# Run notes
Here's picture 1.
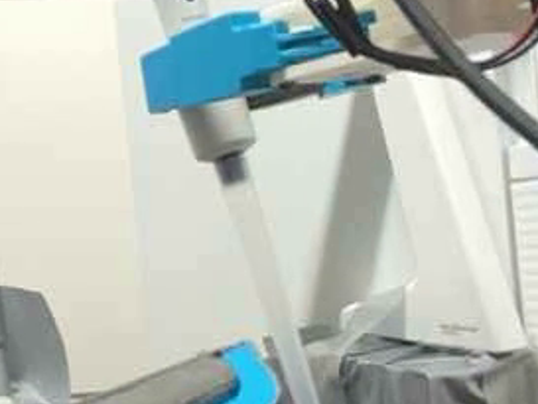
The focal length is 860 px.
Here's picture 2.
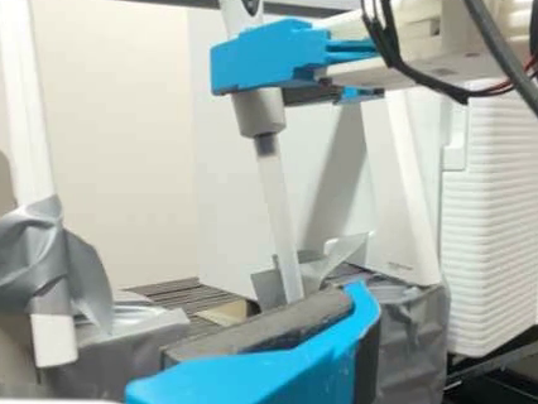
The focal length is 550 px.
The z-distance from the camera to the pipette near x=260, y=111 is 0.353 metres.
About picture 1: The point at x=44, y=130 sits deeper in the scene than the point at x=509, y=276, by 0.560 metres.
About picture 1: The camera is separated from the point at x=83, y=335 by 1.092 metres.
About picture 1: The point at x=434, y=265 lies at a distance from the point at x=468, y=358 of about 0.057 metres.
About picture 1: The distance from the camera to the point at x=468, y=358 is 0.474 metres.
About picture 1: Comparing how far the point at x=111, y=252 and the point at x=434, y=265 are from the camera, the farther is the point at x=111, y=252.
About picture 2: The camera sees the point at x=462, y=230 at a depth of 0.461 metres.
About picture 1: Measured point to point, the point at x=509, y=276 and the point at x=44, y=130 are 0.714 metres apart.
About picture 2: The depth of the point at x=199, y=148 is 0.706 metres.
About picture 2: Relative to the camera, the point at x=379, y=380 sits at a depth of 0.416 metres.
